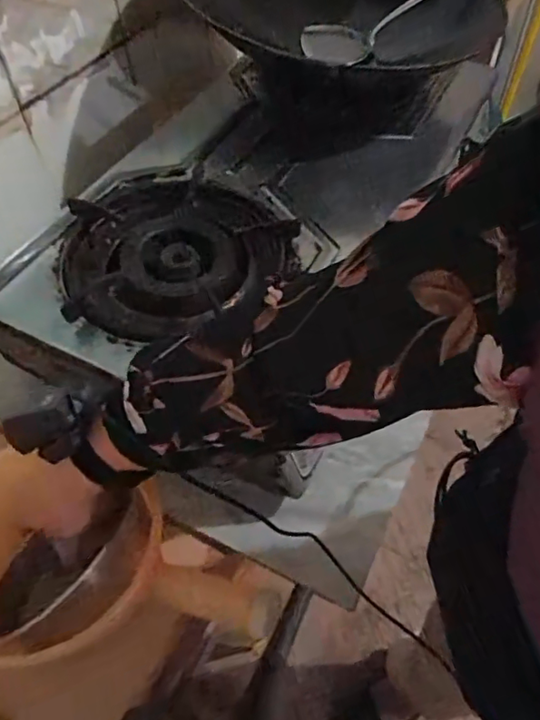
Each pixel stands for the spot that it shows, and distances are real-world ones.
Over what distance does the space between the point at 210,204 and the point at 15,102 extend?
0.841 ft

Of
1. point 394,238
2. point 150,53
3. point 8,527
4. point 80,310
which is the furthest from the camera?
point 150,53

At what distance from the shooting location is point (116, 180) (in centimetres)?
65.9

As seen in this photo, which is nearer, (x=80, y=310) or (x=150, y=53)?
(x=80, y=310)

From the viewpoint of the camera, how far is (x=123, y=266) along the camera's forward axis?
0.59 m

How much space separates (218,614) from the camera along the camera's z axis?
1.426ft

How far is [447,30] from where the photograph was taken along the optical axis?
31.10 inches

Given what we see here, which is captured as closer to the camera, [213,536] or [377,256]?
[377,256]

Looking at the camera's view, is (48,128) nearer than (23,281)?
No

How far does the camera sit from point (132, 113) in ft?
2.77

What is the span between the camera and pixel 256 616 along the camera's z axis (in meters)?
0.42

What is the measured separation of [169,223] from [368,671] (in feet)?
2.91

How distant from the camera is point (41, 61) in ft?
2.19

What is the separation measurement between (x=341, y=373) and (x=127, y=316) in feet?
1.10

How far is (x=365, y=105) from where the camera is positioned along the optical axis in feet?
2.40

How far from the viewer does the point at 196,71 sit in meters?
0.91

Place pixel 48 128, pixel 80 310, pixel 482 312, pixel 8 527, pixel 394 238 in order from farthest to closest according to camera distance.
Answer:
pixel 48 128
pixel 8 527
pixel 80 310
pixel 394 238
pixel 482 312

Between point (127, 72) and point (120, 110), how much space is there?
53 mm

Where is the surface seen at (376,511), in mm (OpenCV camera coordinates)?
(109, 151, 565)

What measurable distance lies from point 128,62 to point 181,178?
0.27m

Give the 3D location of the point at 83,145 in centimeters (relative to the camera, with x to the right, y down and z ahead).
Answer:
(-26.1, -30.5, 81.1)

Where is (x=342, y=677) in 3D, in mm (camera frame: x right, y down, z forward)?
(138, 580, 1053)

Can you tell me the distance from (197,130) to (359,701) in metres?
0.98
